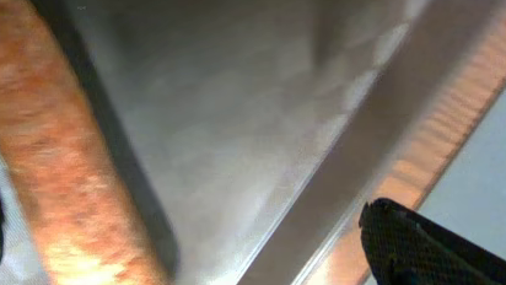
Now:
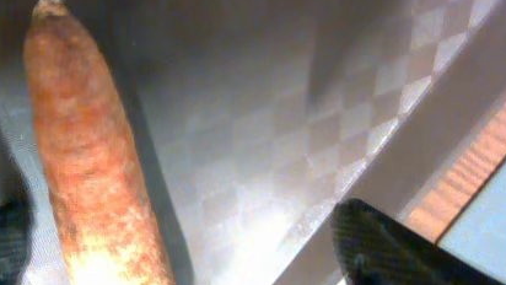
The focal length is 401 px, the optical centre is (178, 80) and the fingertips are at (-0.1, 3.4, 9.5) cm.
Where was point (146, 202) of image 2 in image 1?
[109, 171]
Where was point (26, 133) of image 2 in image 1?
out of view
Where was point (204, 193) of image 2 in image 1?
[180, 160]
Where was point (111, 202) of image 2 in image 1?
[67, 171]
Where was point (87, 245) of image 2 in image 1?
[48, 218]
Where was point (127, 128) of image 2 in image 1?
[78, 94]
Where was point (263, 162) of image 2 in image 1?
[248, 125]
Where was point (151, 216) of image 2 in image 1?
[118, 185]
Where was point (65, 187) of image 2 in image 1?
[16, 160]
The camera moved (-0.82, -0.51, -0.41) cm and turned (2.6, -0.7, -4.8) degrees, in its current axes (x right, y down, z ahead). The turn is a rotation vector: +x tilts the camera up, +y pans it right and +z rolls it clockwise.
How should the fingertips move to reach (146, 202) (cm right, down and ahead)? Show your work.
Same point in image 1: (109, 171)
Lens distortion: small
Without the rotation = (109, 171) rotated by (-2.6, 0.7, 4.8) degrees = (105, 184)
Disparity in x = 105 − 146 = -41 px
Pixels from centre = 105 − 178 = -73 px
Depth = (focal length × move right − pixels from centre × move ahead) ÷ disparity = (401 × (-0.82) − (-73) × (-0.41)) ÷ (-41) = (-328.82 − 29.93) ÷ (-41) = -358.75 ÷ (-41) = 8.8 cm
Right of the camera = (x − centre x) × depth ÷ focal length = (146 − 178) × 8.8 ÷ 401 = -0.7 cm
Down from the camera = (y − centre y) × depth ÷ focal length = (202 − 80) × 8.8 ÷ 401 = 2.7 cm
Offset = (right, down, depth) − fingertips = (-0.7, 2.7, 8.8) − (-0.1, 3.4, 9.5) = (-0.6, -0.7, -0.7) cm
Between the fingers? yes
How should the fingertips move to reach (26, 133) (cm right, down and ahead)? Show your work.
Same point in image 1: out of view, so can't triangulate
Depth by eye ≈ 8.6 cm
Right of the camera = (x − centre x) × depth ÷ focal length = (26 − 178) × 8.6 ÷ 401 = -3.3 cm
Down from the camera = (y − centre y) × depth ÷ focal length = (133 − 80) × 8.6 ÷ 401 = 1.1 cm
Offset = (right, down, depth) − fingertips = (-3.3, 1.1, 8.6) − (-0.1, 3.4, 9.5) = (-3.2, -2.3, -0.9) cm
Between the fingers? no
